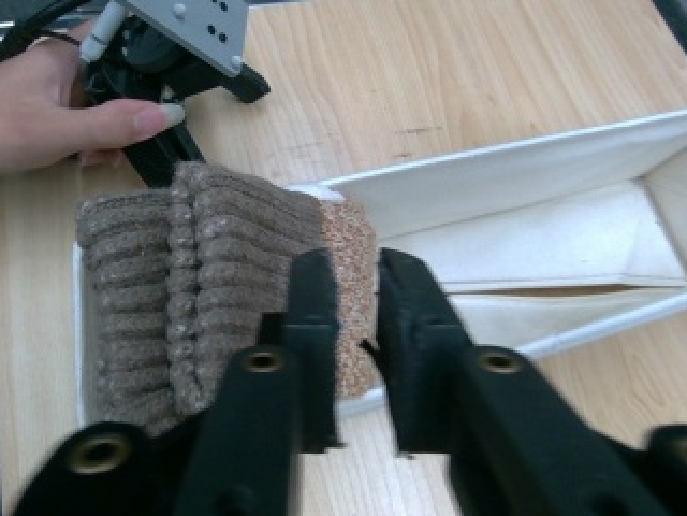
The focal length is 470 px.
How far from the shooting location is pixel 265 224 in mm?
163

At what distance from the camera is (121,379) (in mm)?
124

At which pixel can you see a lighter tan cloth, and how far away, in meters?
[348, 228], 0.203 meters

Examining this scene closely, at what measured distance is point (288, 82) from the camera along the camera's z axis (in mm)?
368

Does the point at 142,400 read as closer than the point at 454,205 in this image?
Yes

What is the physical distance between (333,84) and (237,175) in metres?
0.246

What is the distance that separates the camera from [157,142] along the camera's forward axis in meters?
0.249

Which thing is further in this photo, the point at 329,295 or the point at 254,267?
the point at 254,267

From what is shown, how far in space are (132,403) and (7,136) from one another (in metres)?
0.188

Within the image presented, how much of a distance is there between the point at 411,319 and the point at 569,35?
451 mm

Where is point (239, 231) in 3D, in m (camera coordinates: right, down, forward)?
(-0.034, -0.009, 0.149)

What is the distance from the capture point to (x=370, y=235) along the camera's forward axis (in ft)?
0.702

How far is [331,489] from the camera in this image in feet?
0.899

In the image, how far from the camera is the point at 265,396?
0.204 ft

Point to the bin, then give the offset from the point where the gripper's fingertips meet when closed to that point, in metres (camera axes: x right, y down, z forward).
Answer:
(548, 244), offset (0.143, -0.018, 0.228)

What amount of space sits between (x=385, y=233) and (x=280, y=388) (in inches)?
10.08

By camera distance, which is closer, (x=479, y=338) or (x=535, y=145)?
(x=535, y=145)

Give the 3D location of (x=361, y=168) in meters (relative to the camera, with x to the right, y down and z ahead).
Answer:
(0.013, -0.067, 0.351)

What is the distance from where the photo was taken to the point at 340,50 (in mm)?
386
